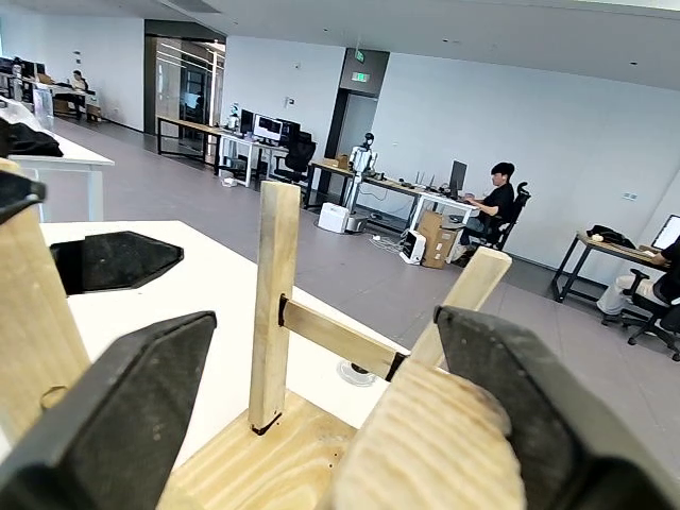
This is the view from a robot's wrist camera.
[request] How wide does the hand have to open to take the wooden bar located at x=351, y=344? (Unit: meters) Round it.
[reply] Roughly 0.02 m
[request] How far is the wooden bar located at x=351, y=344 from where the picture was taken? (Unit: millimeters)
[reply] Roughly 219 mm
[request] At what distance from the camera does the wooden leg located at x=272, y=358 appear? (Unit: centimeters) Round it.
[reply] Roughly 25 cm
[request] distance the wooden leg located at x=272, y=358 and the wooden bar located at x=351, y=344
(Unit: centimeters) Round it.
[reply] Roughly 7 cm
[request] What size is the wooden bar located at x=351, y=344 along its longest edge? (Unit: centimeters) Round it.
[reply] Roughly 8 cm
